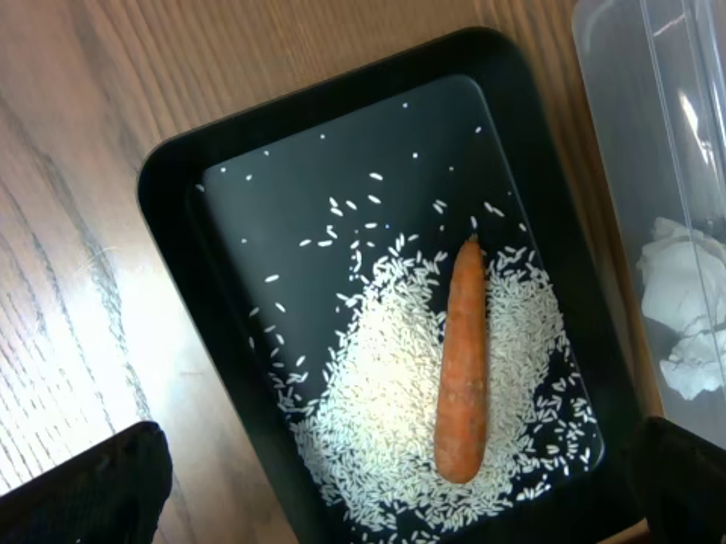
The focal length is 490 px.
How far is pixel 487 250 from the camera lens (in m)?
0.270

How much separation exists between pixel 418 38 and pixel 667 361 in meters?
0.229

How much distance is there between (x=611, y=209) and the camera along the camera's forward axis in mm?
277

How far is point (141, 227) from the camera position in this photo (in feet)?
0.850

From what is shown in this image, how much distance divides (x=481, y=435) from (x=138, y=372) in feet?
0.610

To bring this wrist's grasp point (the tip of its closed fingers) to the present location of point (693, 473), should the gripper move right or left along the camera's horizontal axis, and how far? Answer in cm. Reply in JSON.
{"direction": "right", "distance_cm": 4.7}

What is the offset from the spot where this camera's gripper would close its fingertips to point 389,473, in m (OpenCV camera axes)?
(0.010, 0.082, 0.185)

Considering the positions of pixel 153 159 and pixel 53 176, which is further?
pixel 53 176

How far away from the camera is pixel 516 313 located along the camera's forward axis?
10.83 inches

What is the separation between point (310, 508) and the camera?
0.274 metres

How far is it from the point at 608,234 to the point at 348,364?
16.8 cm

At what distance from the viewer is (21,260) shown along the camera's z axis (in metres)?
0.258

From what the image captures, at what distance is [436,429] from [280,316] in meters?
0.104

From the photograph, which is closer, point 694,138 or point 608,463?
point 694,138

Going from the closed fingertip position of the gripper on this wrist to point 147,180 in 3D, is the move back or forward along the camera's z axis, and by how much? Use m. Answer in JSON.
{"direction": "forward", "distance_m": 0.126}

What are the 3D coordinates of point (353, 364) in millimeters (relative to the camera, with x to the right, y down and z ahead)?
(-5, 51, 272)

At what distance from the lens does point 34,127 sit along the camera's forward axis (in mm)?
251

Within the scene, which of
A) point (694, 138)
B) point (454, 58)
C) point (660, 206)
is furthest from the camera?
point (660, 206)

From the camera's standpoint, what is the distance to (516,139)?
0.828 ft

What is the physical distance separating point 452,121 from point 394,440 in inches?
7.09

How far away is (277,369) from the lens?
26.9 centimetres

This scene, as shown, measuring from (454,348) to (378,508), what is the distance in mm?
108

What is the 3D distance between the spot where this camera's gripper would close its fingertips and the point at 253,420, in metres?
0.170

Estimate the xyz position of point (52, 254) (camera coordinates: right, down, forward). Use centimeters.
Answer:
(-15.7, -0.9, 25.8)

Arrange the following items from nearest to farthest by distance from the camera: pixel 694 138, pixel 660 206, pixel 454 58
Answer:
1. pixel 694 138
2. pixel 454 58
3. pixel 660 206

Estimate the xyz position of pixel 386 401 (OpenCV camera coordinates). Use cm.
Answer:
(1.4, 7.2, 27.5)

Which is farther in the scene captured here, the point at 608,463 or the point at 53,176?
the point at 608,463
